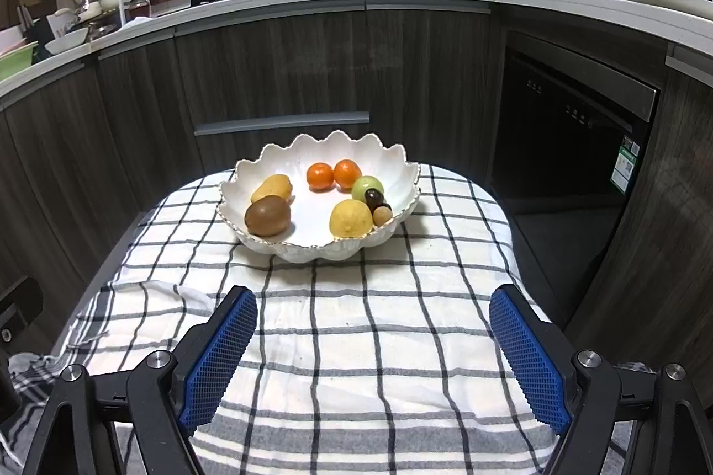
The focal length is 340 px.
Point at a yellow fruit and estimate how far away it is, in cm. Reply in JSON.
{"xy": [350, 217], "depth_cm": 41.2}
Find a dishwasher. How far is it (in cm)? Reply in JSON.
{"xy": [574, 119], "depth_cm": 57.7}
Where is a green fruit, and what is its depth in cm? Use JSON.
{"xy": [368, 182], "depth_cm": 48.7}
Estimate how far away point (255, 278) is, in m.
0.403
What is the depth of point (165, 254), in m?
0.435
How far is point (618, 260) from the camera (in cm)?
45.5
